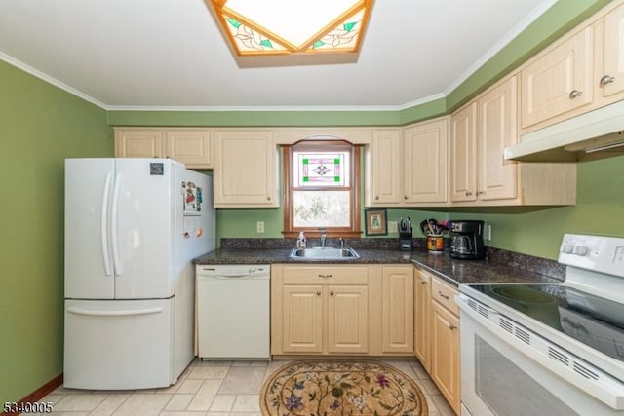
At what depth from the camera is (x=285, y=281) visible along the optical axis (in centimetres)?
224

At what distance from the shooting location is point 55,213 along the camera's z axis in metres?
1.98

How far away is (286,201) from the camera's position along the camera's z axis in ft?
9.37

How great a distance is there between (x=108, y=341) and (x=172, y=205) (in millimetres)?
1079

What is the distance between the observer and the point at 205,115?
252 cm

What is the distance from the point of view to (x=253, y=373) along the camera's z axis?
7.00 feet

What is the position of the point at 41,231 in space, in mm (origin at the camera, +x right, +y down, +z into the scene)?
(-1923, 166, 1875)

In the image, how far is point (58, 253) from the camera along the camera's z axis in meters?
1.99

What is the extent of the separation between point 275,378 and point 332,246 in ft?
4.22

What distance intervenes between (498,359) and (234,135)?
8.27ft

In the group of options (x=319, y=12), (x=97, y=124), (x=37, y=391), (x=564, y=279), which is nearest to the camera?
(x=319, y=12)

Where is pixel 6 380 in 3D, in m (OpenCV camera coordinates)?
(-1.90, 1.07, 1.64)

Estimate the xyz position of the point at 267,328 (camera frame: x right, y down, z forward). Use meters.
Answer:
(-0.38, 1.02, 2.24)

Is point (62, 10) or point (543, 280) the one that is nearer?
point (62, 10)

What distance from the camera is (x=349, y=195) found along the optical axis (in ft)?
9.46

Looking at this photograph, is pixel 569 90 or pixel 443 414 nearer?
pixel 569 90

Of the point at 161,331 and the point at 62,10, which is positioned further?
the point at 161,331

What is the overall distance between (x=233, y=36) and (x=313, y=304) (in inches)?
77.4

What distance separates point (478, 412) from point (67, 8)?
287 cm

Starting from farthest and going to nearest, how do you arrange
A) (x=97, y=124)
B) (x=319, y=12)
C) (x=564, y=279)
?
(x=97, y=124)
(x=564, y=279)
(x=319, y=12)

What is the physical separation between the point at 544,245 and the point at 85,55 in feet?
10.4

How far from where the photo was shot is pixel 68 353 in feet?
6.29

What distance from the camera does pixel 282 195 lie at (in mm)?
2861
